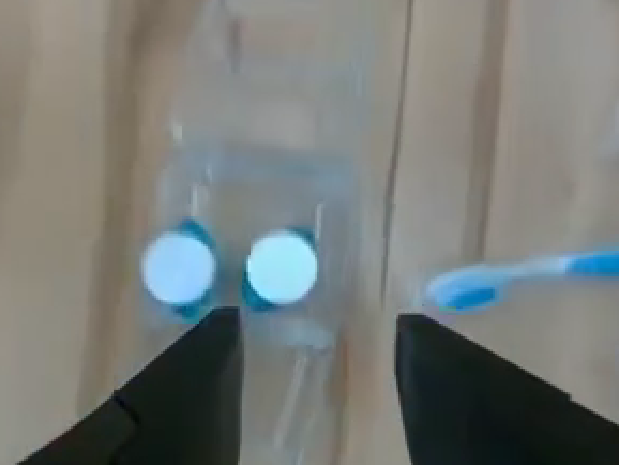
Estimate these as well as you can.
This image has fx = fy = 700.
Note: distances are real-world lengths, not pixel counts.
Measure pixel <328, 174> to pixel <566, 346>, straight line. about 13.4 cm
Measure pixel <455, 448> to pixel <230, 228>, straight line. about 24.5 cm
Measure pixel <324, 388> to pixel <467, 129>, straight line. about 13.8 cm
distance from camera to pixel <324, 388>? about 32.0 cm
What is the distance between the camera and pixel <467, 129>? about 33.0 cm
How far does pixel <266, 213> lie from the point of view of this shot? about 32.3 cm
distance camera pixel <328, 174> about 32.6 cm
I need to know if pixel <566, 346> is closer than 16 cm to the camera. Reply YES or NO. NO
